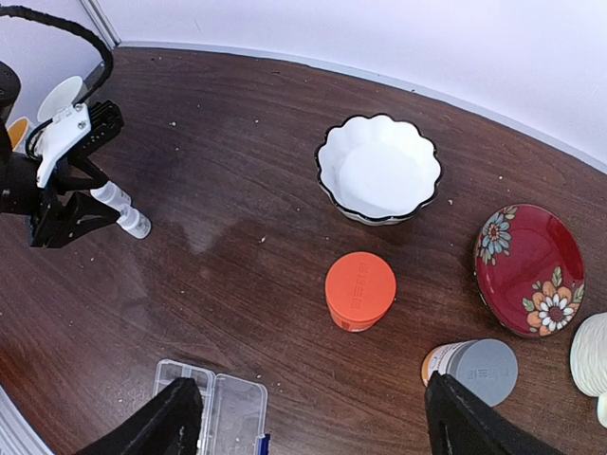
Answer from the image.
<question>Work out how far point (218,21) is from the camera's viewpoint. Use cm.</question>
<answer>Approx. 48.8cm</answer>
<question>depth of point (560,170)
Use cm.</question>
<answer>Approx. 36.0cm</answer>
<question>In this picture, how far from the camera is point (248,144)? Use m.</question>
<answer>Approx. 0.421m</answer>
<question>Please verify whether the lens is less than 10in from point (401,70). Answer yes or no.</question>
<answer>No</answer>
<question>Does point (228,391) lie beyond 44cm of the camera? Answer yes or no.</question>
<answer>No</answer>
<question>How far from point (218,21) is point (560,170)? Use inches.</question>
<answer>Approx. 24.1in</answer>
